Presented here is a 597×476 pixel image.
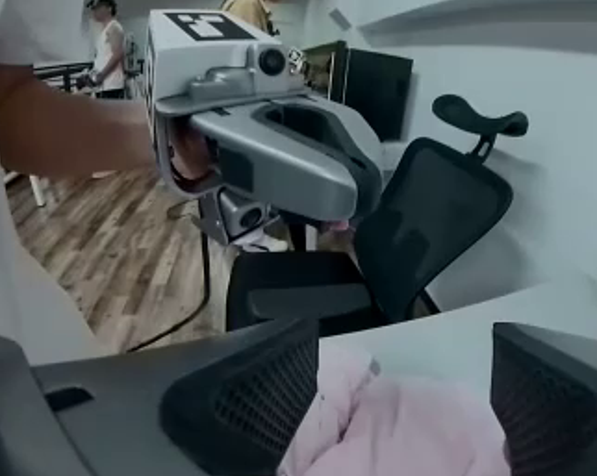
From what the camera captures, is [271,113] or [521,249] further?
[521,249]

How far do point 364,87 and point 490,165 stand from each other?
2.543 feet

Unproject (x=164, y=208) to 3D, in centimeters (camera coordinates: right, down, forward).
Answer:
(-114.5, -22.3, 244.5)

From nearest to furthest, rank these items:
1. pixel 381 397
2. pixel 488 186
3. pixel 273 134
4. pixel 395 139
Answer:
pixel 273 134 → pixel 381 397 → pixel 488 186 → pixel 395 139

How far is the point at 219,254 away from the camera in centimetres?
195.7

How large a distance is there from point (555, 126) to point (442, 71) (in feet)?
2.344

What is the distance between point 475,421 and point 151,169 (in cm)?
348.1

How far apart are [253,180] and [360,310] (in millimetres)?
480

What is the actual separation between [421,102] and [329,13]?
145.4 cm

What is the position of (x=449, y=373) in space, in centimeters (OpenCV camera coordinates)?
(22.1, 22.5, 38.5)

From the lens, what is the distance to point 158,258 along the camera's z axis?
1933mm

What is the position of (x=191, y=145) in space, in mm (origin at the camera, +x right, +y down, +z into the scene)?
(-65, -52, 166)

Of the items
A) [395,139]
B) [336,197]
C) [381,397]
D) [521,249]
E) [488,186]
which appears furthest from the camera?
[395,139]

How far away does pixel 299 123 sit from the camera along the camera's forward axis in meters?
0.167

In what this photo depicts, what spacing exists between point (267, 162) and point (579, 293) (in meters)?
0.748

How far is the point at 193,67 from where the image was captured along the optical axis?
0.491 feet

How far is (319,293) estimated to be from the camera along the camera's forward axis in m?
0.578

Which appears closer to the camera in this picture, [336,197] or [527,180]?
[336,197]

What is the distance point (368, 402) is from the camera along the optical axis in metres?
0.347

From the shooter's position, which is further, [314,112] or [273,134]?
[314,112]

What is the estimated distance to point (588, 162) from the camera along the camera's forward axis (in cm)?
43.1

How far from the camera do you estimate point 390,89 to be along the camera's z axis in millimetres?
1272

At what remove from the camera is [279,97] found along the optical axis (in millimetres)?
167
